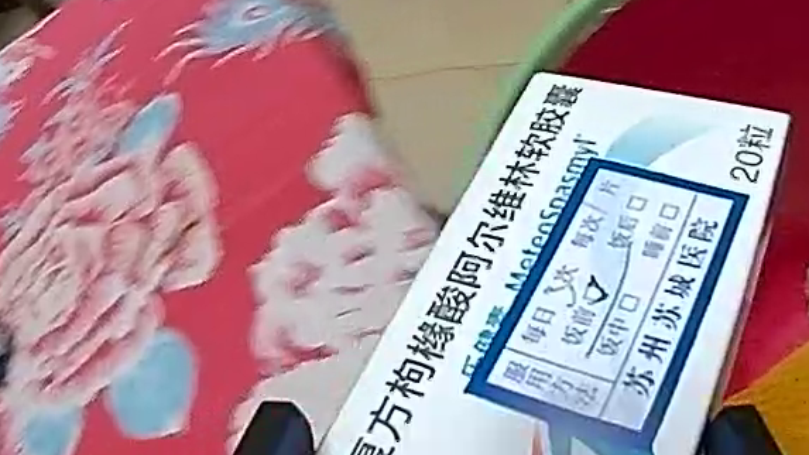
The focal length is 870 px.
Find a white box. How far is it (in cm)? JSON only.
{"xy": [516, 440], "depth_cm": 11.2}
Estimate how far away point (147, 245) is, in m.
0.278
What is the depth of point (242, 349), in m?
0.233
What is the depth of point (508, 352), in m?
0.120
